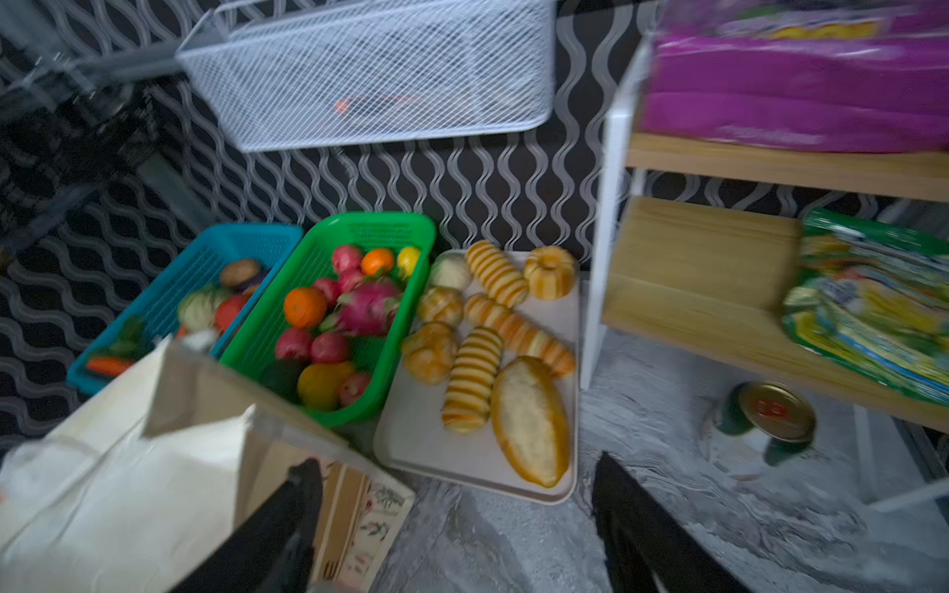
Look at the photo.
How far forward of the tool tip is the bread tray at (420, 446), along the tool axis? (Unit: metres) Roughly is fine. Tell me briefly.
Answer: It's 0.25 meters.
To get my fingers lined up with the bread tray at (420, 446), which way and how far do I move sideways? (Unit: metres) Roughly is fine. Tell me briefly.
Answer: 0.05 meters to the left or so.
